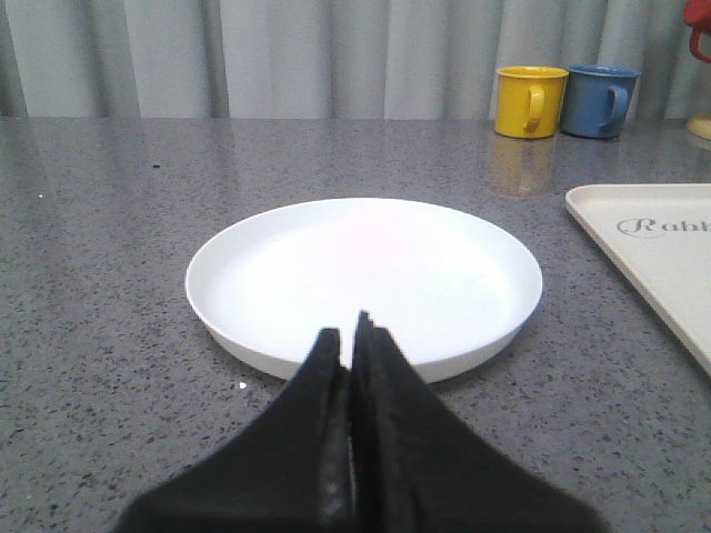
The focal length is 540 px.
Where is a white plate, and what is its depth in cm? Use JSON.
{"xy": [367, 272], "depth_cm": 32.0}
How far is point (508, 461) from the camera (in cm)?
7.0
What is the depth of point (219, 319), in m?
0.267
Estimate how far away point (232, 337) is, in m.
0.233
